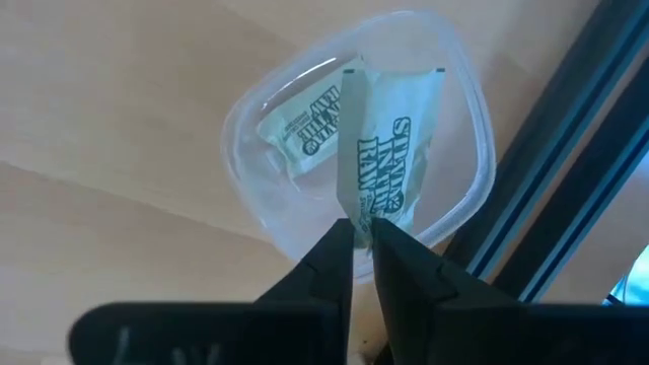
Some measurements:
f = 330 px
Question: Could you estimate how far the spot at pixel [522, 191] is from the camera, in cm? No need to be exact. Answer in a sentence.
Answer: Looking through the camera, the spot at pixel [522, 191] is about 19 cm away.

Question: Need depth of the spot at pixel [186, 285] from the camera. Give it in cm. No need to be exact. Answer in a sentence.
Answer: The estimated depth of the spot at pixel [186, 285] from the camera is 16 cm.

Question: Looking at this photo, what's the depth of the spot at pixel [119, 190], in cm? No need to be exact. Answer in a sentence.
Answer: In camera coordinates, the spot at pixel [119, 190] has a depth of 14 cm.

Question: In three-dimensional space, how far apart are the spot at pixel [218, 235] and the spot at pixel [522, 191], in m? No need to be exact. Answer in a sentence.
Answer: Between the spot at pixel [218, 235] and the spot at pixel [522, 191], the distance is 0.17 m.

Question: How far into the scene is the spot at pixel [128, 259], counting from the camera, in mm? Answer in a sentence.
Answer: The spot at pixel [128, 259] lies at roughly 150 mm from the camera.

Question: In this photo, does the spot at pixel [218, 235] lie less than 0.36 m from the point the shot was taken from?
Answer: Yes.

